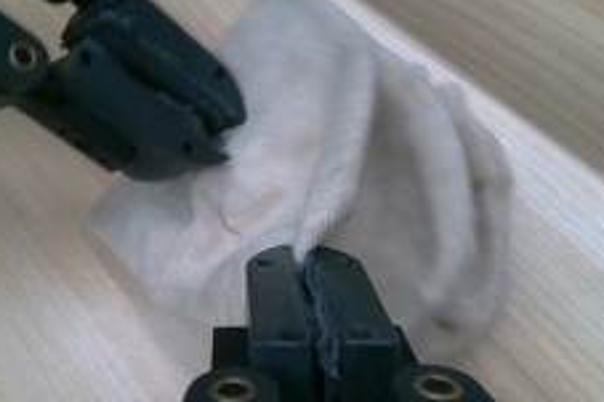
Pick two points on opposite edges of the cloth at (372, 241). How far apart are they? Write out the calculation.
Real size ~ 7.4 cm
Edge pixels: (228, 136), (486, 325)
Apparent size = sqrt((486 - 228)**2 + (325 - 136)**2) = 320 px
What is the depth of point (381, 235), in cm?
10.2
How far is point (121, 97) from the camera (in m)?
0.113
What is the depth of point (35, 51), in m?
0.101
